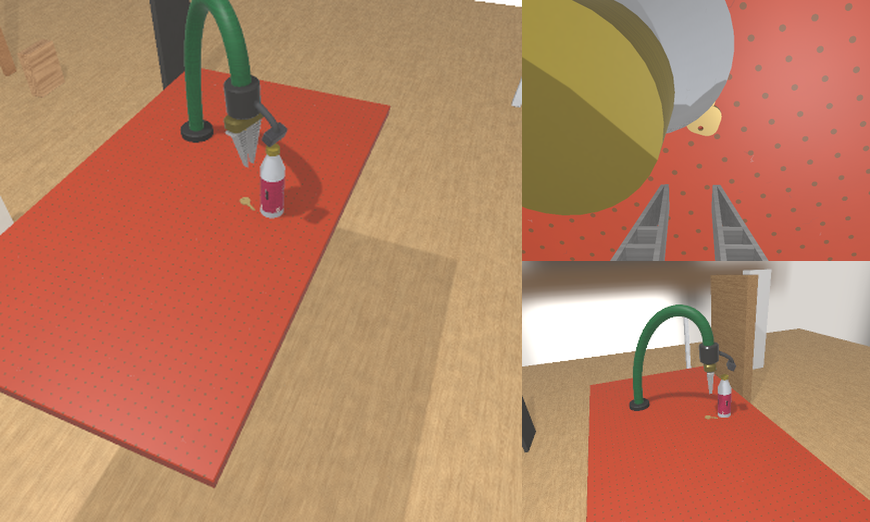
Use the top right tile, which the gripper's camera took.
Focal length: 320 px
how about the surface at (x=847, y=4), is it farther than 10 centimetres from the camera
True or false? true
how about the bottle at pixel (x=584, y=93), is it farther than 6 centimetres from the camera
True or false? false
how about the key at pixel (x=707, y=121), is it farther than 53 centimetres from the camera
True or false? false
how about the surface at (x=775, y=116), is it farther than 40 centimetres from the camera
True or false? false
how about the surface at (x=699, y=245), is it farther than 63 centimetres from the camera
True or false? false
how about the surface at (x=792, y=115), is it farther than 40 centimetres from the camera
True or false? false
